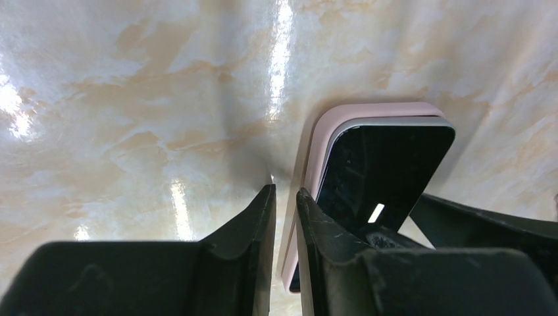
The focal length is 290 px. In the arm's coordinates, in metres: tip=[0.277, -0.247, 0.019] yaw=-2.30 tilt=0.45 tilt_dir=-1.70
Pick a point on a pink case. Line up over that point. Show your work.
Pink case: at (314, 153)
Where the gripper would land: (279, 187)
Gap right in the image ~ 0.015 m
Gap up in the image ~ 0.024 m
Image right, in the arm's axes = (cos(yaw), sin(yaw)) = (cos(-2.30), sin(-2.30)) = (-0.666, -0.746)
Image up, in the arm's axes = (-sin(yaw), cos(yaw)) = (0.746, -0.666)
Move = gap right * image right + gap up * image up = 0.015 * (-0.666, -0.746) + 0.024 * (0.746, -0.666) = (0.008, -0.027) m
Goal = tip + move = (0.277, -0.247) + (0.008, -0.027) = (0.285, -0.274) m
Distance to move = sqrt(0.008**2 + (-0.027)**2) = 0.028 m
Already lined up (within 0.02 m)? 0.028 >= 0.02, so no
